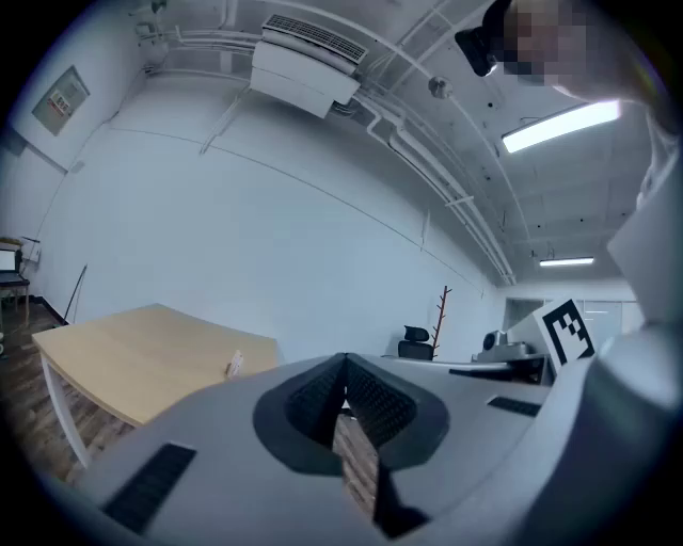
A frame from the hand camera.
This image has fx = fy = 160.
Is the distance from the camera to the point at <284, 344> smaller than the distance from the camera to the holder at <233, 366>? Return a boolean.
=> false
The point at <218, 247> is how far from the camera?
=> 3.3 feet
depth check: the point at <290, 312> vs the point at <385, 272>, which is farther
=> the point at <385, 272>
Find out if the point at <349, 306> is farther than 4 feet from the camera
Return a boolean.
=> true
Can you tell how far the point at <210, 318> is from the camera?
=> 3.2 feet
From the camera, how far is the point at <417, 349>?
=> 4.7 feet
